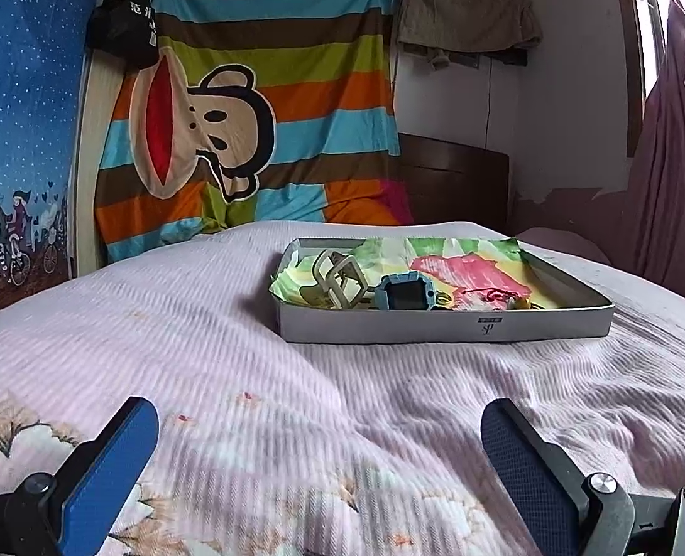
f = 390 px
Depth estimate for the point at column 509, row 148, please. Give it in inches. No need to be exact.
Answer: 73 inches, roughly.
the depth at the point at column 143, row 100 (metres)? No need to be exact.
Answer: Roughly 1.33 metres.
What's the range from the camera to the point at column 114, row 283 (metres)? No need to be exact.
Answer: Close to 0.29 metres.
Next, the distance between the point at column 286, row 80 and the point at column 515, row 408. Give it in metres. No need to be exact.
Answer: I'd say 1.81 metres.
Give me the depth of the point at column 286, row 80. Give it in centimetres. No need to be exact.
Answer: 161 centimetres or so.
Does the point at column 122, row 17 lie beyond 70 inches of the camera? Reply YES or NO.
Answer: NO
